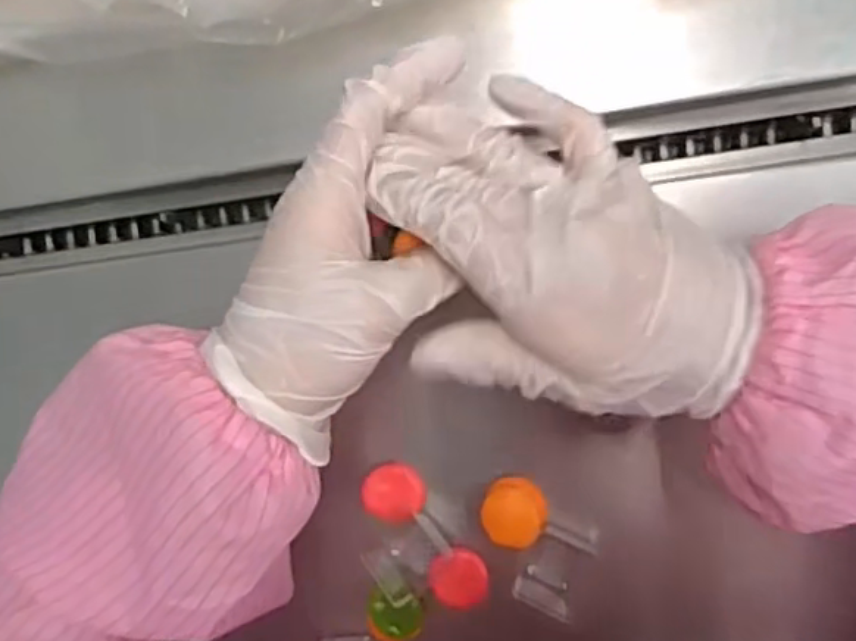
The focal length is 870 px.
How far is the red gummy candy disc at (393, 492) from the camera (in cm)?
41.5
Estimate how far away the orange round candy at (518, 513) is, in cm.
40.8
